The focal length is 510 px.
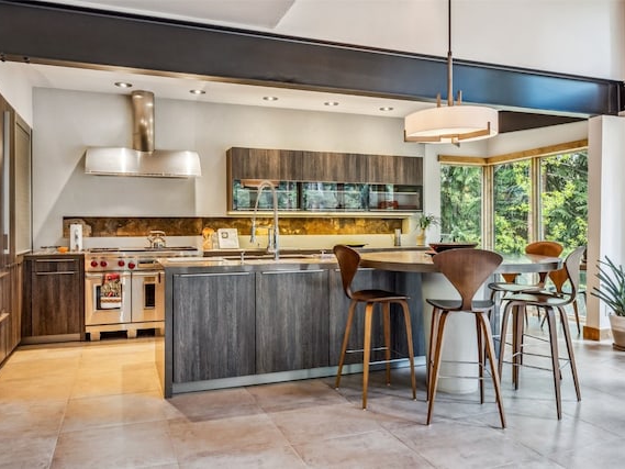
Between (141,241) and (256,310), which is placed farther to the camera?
(141,241)

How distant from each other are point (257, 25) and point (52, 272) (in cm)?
334

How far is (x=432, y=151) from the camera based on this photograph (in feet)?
24.7

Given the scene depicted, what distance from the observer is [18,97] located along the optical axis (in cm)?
497

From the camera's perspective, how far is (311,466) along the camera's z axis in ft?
8.12

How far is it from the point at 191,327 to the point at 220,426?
82 cm

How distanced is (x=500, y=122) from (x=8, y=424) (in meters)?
6.56

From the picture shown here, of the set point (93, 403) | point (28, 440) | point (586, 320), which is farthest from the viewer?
point (586, 320)

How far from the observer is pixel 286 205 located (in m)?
6.51

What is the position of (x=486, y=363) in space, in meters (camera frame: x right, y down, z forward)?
(1.42, 1.05, 4.15)

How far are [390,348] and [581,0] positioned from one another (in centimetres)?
407

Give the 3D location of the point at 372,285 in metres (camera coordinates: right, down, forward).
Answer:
(0.48, 0.40, 4.02)

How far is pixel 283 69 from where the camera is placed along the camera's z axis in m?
4.02

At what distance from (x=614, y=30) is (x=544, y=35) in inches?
38.3

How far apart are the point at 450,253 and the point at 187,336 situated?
1897 mm

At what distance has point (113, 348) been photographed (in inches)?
200

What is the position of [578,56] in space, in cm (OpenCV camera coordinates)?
(271, -181, 519)

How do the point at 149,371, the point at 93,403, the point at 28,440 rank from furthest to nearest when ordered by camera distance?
the point at 149,371 > the point at 93,403 > the point at 28,440

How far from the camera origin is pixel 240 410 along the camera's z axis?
128 inches

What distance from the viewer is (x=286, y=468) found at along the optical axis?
2457 mm

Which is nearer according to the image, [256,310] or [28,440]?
[28,440]

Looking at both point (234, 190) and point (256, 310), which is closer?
point (256, 310)

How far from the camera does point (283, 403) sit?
3363 mm
